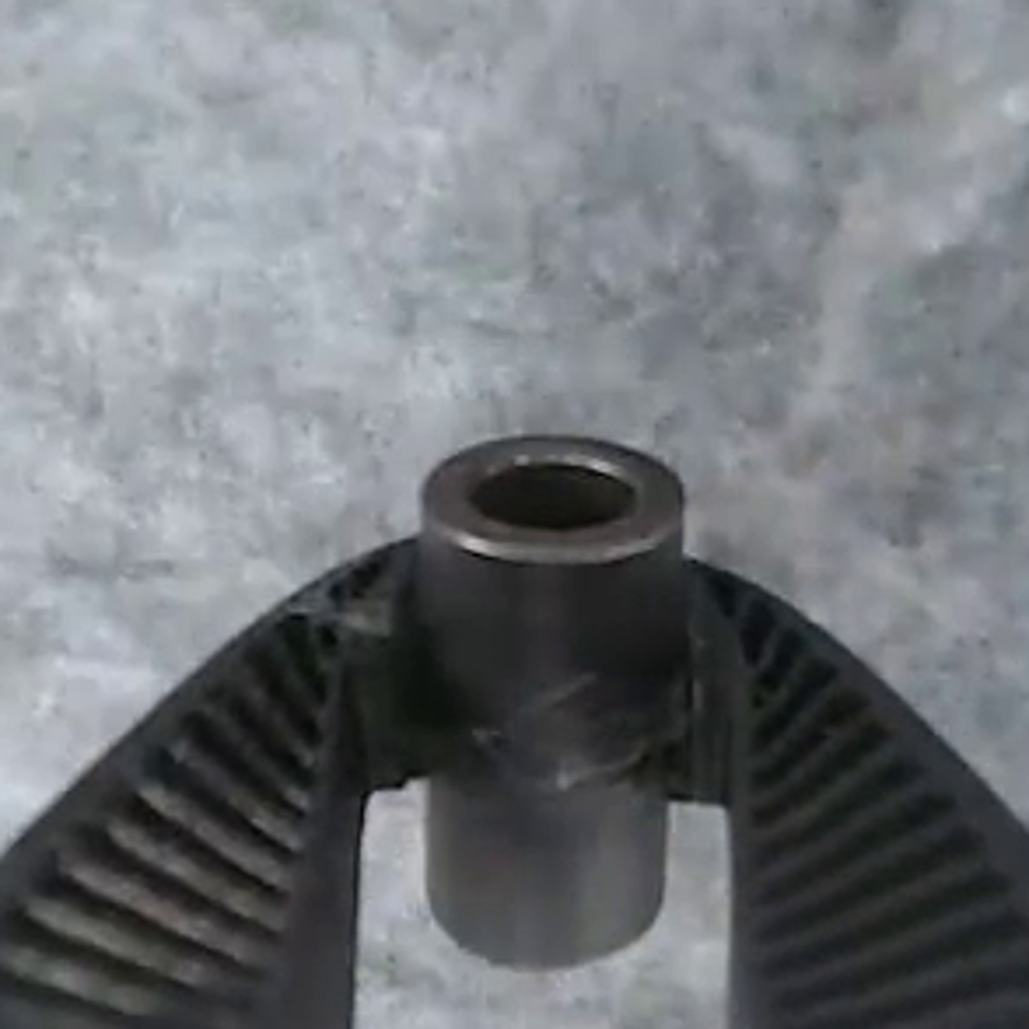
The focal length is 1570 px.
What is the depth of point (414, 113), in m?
0.13
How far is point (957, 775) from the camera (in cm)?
10.0
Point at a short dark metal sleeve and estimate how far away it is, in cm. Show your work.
Position in the image: (551, 568)
Edges: (549, 439), (549, 967)
Size in the image = 967 - 439 = 528 px
Actual size: about 3.9 cm
Depth = focal length * actual size / size in the image = 1570 * 3.9 / 528 = 11.6 cm
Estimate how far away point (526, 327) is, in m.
0.14
